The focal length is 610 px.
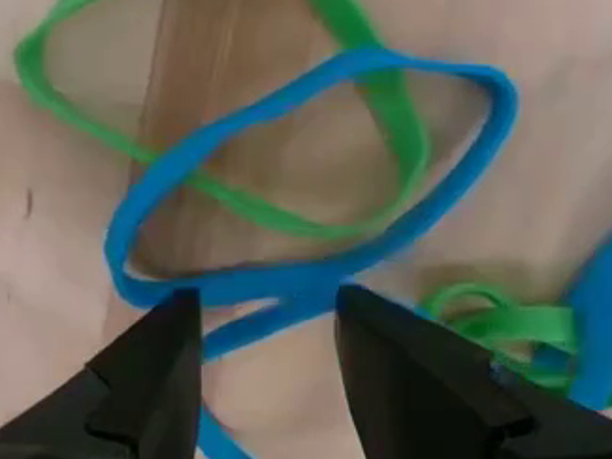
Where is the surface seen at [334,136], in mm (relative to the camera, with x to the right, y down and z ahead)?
(4, -16, 107)

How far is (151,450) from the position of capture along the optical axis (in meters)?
0.064

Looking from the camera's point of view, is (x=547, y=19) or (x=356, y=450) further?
(x=356, y=450)

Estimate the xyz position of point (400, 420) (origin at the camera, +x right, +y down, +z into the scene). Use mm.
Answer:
(12, 25, 82)

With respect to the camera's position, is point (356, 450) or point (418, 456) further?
point (356, 450)

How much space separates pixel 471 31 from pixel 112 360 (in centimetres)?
7.7

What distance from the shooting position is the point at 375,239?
0.384 feet

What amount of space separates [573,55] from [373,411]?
0.069 m

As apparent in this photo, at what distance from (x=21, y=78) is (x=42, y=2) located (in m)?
0.012

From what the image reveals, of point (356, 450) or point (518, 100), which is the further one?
point (356, 450)

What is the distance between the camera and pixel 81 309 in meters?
0.113

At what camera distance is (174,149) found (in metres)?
0.099

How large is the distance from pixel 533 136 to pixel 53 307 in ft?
0.308

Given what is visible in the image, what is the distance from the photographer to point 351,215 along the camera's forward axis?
11.4 cm

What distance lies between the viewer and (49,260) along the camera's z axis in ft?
0.350

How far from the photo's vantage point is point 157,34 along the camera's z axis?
0.093m

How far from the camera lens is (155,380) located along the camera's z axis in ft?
0.224
